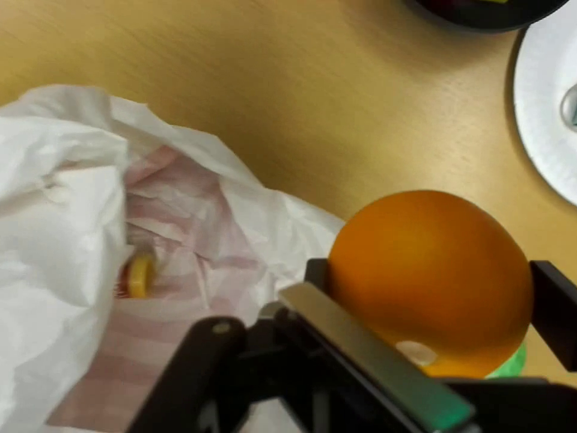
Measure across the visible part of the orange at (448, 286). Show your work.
Actual size ≈ 6.8 cm
Endpoints: (356, 213), (520, 343)
Apparent size = √((520 - 356)² + (343 - 213)²) = 209 px
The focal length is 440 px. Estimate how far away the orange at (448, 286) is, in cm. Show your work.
Depth = focal length · actual size / apparent size = 440 · 6.8 / 209 = 14.3 cm
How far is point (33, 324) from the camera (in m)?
0.21
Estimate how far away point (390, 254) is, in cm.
13.8
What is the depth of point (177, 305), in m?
0.39
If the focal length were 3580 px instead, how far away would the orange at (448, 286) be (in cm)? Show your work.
Depth = focal length · actual size / apparent size = 3580 · 6.8 / 209 = 116.5 cm
